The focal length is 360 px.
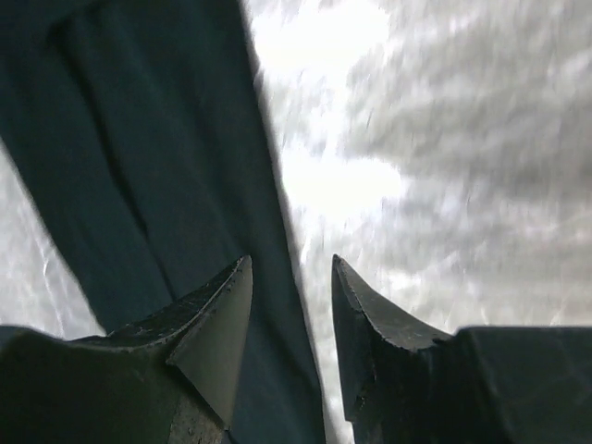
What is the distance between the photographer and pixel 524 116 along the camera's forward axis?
6.08 inches

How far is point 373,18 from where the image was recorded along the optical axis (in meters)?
0.161

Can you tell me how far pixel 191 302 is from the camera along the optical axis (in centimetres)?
9.7

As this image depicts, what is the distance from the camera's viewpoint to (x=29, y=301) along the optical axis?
440 millimetres

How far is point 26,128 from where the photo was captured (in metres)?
0.284

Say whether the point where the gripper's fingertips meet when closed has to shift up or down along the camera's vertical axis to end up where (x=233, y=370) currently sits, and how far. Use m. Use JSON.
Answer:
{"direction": "down", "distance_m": 0.029}

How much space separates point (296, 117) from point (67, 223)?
0.248 m

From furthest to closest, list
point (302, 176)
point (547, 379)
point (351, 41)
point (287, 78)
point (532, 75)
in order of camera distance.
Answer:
point (302, 176)
point (287, 78)
point (351, 41)
point (532, 75)
point (547, 379)

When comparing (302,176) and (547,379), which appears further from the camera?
(302,176)

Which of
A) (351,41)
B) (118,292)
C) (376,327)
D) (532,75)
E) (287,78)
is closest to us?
(376,327)

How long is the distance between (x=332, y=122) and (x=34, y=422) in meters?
0.175

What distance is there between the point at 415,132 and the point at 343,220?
0.213 ft

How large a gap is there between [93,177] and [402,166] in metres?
0.229

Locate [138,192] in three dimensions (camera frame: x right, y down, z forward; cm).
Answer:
(-12.1, -2.0, 26.5)

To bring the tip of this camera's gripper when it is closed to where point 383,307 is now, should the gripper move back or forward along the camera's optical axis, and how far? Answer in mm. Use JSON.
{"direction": "back", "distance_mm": 57}

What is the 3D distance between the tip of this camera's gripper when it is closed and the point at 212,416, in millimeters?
69

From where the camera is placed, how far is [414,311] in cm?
22.1

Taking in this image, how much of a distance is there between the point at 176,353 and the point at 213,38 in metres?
0.176

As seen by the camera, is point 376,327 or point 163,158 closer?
point 376,327

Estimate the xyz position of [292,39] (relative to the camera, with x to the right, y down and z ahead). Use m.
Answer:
(-0.005, -0.090, 0.179)

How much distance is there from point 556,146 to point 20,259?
49.7 cm

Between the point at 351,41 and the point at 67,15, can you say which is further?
the point at 67,15

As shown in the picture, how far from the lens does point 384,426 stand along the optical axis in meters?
0.064

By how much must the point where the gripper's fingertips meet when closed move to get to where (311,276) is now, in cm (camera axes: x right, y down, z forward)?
(1.1, 1.9, 9.3)

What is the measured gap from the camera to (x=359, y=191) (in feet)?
0.660

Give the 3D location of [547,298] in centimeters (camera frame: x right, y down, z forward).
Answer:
(12.6, 4.0, 18.5)

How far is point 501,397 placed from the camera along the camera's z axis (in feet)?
0.097
